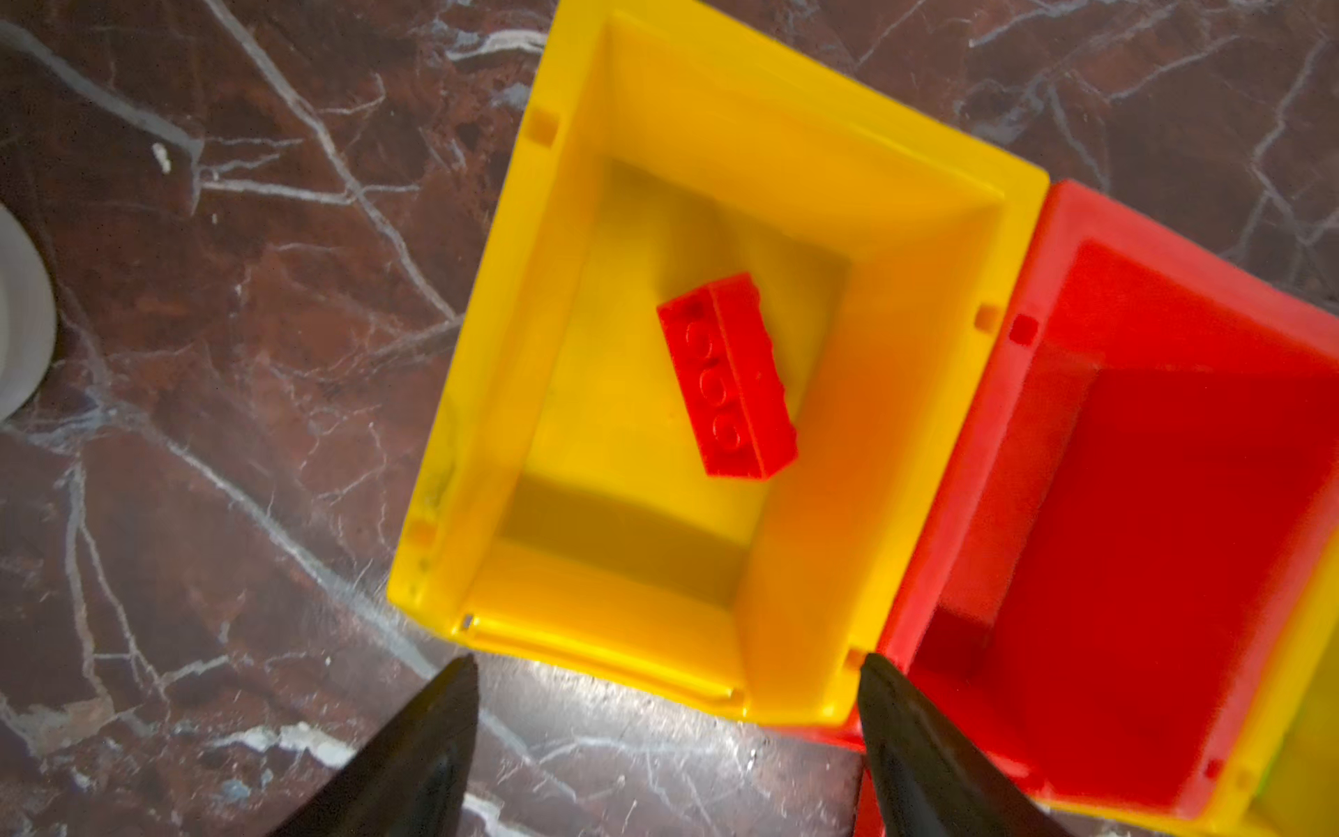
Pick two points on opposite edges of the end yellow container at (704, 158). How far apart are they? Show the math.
Real size: about 17.4 cm
Edge pixels: (609, 679), (814, 63)
Size in pixels = sqrt((814 - 609)^2 + (679 - 63)^2) = 649 px
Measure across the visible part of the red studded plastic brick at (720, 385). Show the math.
Real size: about 3.6 cm
Edge pixels: (683, 396), (776, 369)
Size in pixels = sqrt((776 - 683)^2 + (396 - 369)^2) = 97 px
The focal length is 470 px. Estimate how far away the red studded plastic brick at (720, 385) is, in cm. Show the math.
Depth = focal length * real size / size in pixels = 470 * 3.6 / 97 = 17.4 cm
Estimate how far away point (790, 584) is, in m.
0.159
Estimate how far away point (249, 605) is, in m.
0.184
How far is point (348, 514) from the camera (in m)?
0.184
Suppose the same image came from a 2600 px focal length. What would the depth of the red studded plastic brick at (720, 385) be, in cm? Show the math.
Depth = focal length * real size / size in pixels = 2600 * 3.6 / 97 = 96.5 cm
